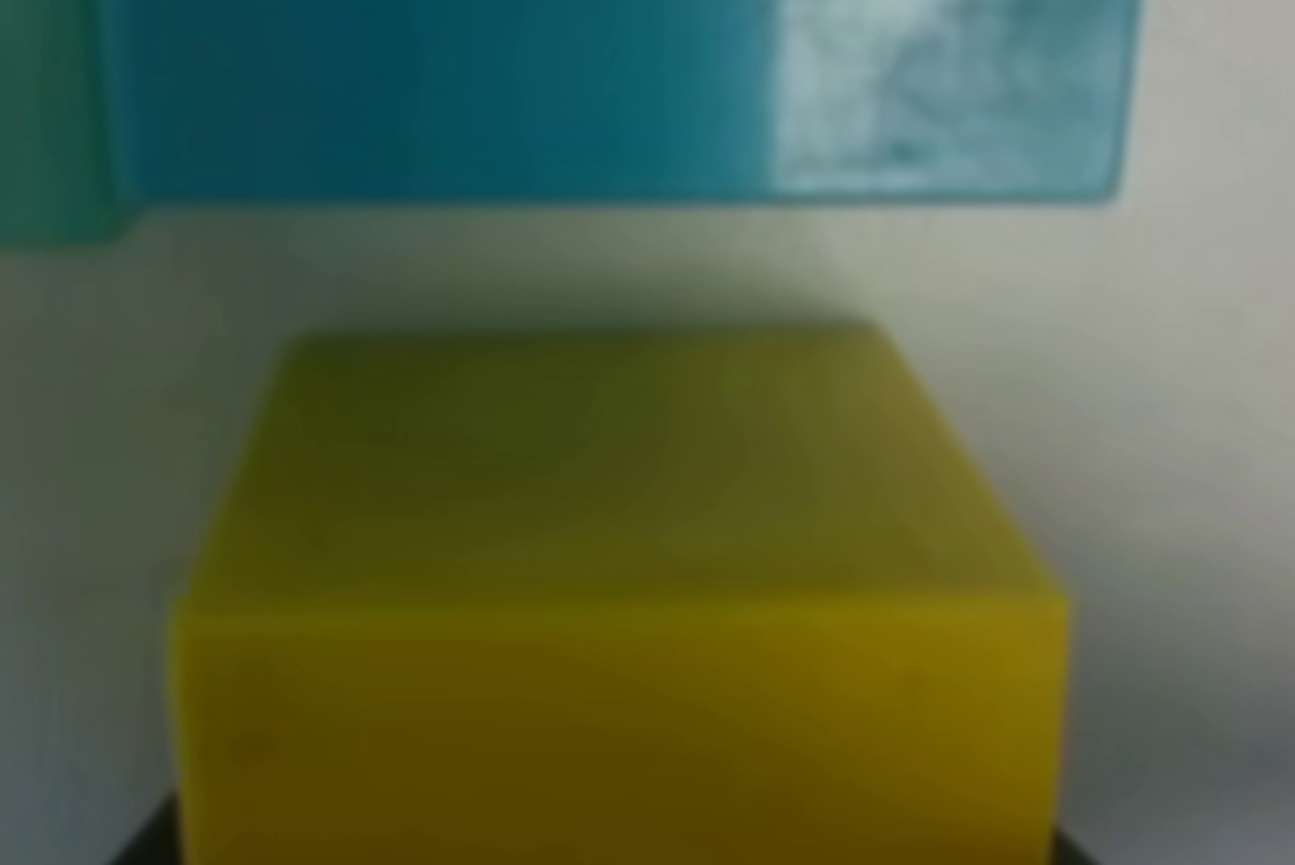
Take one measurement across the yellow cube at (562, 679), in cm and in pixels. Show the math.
Physical size: about 4.1 cm
Opposite edges: (174, 679), (1065, 679)
Apparent size = 1065 - 174 = 891 px
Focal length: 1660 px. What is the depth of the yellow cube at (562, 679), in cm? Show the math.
Distance from the camera = focal length * physical size / apparent size = 1660 * 4.1 / 891 = 7.6 cm
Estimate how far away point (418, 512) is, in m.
0.083
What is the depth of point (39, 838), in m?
0.121
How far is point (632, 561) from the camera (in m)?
0.078
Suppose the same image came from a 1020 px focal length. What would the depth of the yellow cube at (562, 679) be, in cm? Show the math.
Distance from the camera = focal length * physical size / apparent size = 1020 * 4.1 / 891 = 4.7 cm
